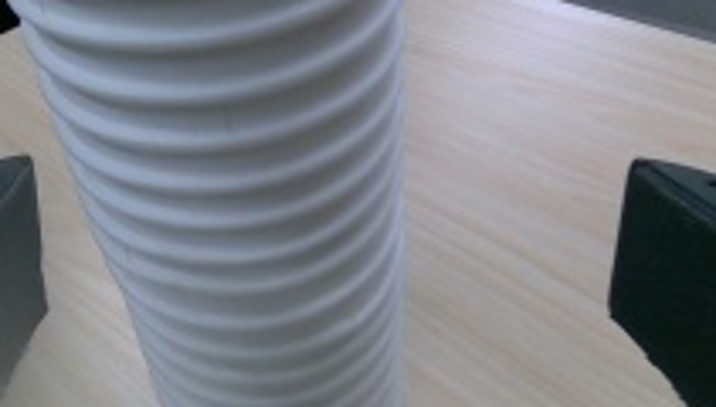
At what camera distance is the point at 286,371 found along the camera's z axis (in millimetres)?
203

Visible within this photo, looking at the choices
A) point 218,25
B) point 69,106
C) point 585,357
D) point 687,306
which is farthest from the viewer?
point 585,357

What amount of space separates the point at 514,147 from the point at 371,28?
268mm

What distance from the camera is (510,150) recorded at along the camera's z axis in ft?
1.33

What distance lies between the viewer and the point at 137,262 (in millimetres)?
179

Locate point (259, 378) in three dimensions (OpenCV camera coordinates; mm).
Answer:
(-27, 47, 204)

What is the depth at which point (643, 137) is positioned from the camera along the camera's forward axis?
0.41 m

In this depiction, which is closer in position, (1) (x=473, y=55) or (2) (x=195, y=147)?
(2) (x=195, y=147)

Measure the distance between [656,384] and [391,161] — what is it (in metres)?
0.17

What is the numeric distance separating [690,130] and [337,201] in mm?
305

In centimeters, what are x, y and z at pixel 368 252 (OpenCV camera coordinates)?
(0.2, 1.2, 19.1)

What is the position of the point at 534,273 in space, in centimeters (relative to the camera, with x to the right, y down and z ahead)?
(7.6, 3.0, 34.3)

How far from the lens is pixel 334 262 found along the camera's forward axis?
7.15 inches

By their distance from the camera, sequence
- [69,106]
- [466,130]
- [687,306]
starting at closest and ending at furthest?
[687,306]
[69,106]
[466,130]

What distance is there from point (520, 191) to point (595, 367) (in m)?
0.10

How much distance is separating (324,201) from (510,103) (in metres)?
0.29

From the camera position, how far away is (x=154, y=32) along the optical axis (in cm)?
13.1

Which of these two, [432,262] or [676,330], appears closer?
[676,330]

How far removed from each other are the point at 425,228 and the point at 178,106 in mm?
233

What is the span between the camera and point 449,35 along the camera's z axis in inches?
19.45

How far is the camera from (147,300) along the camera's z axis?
0.19 metres

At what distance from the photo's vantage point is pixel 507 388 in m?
0.30

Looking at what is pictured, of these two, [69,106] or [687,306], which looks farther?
[69,106]
